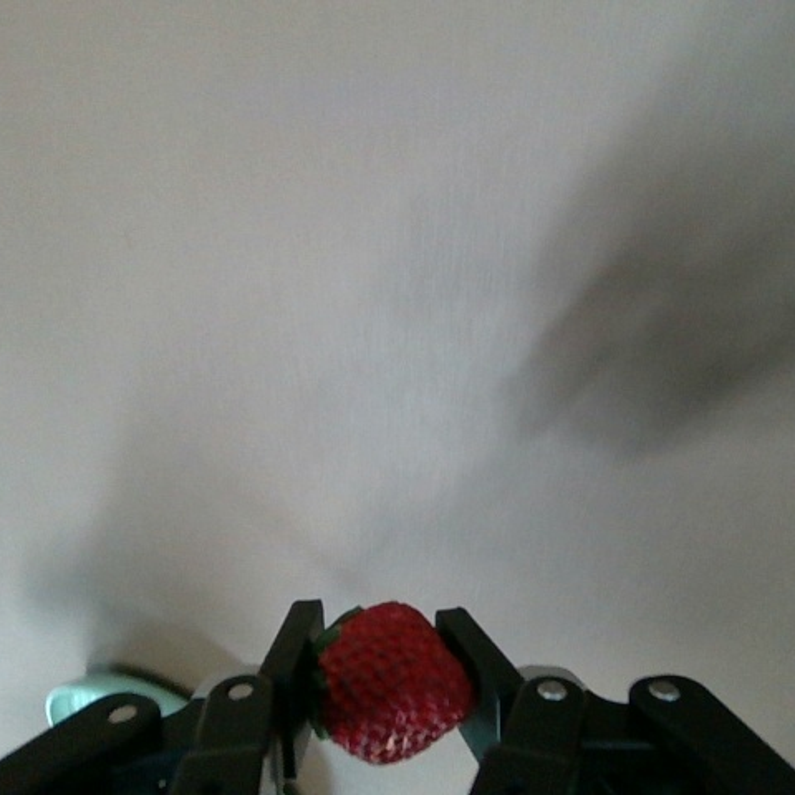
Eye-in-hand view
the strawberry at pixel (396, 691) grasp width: 1.2 in
